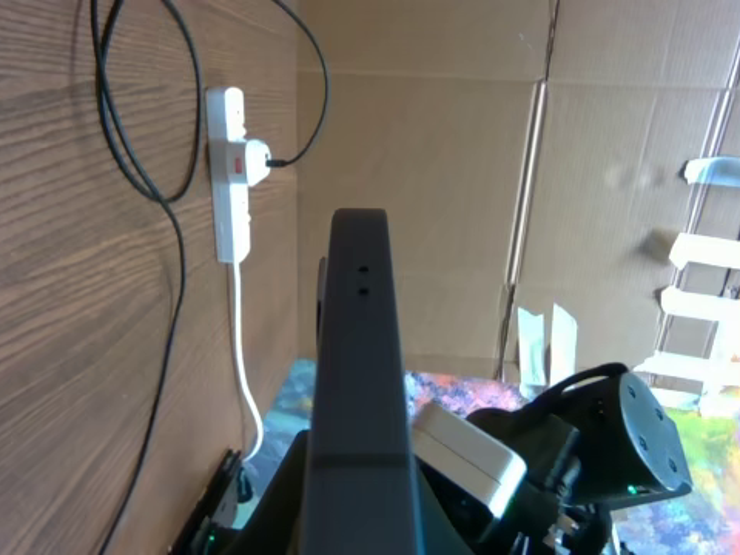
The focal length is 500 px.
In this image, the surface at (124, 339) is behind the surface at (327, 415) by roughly 34.9 centimeters.
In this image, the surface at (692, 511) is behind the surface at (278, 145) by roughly 31.1 centimeters.
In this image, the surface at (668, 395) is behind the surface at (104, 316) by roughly 65.6 centimeters.
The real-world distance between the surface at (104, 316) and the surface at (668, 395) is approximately 108.4 centimeters.
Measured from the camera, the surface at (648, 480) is 22.5 centimeters away.
